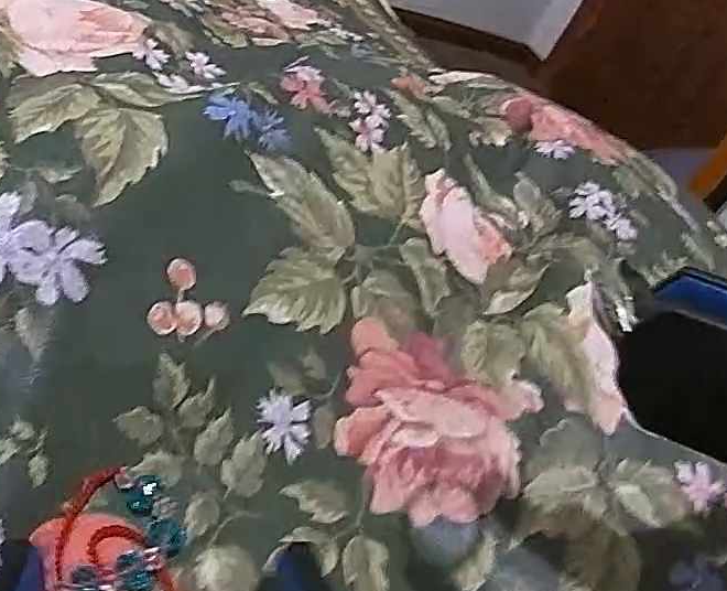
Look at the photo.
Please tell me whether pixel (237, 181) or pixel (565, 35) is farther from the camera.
pixel (565, 35)
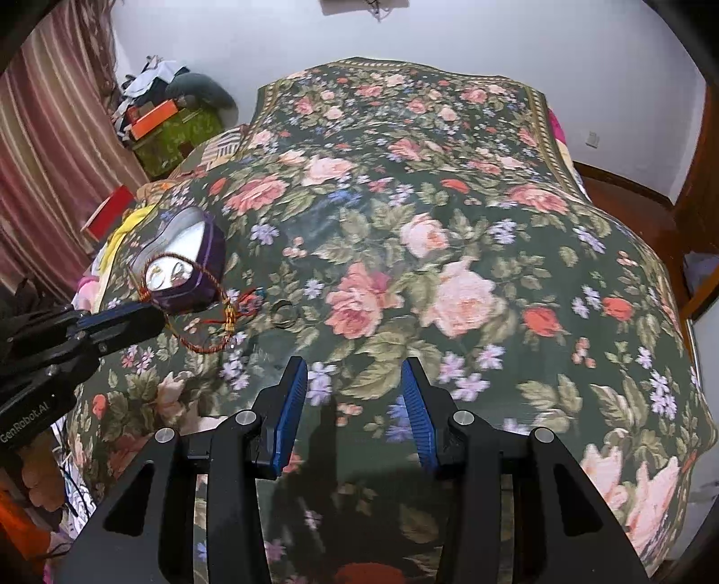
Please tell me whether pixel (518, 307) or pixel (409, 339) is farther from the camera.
pixel (409, 339)
